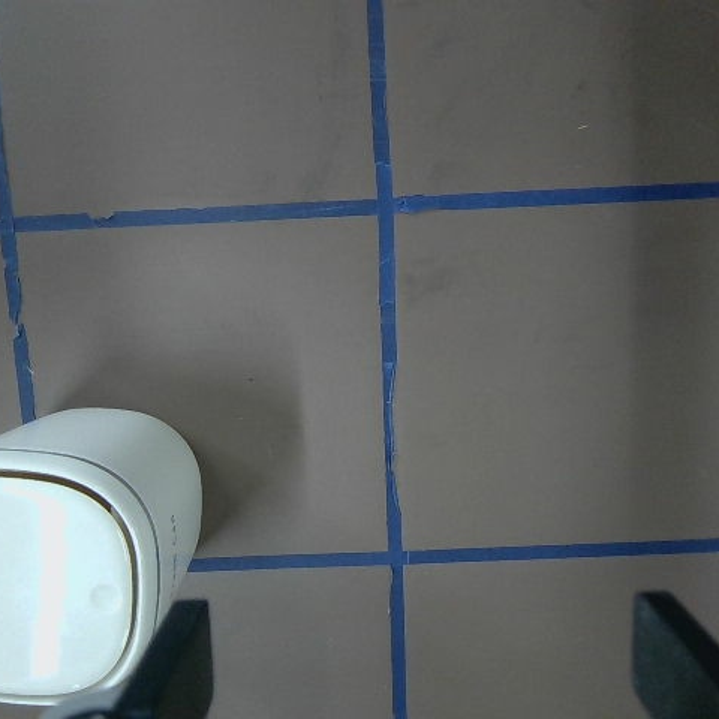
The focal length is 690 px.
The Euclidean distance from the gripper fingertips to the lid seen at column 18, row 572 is 10.2 inches.
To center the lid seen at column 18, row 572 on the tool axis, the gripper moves 7.2 inches left and 2.4 inches down.
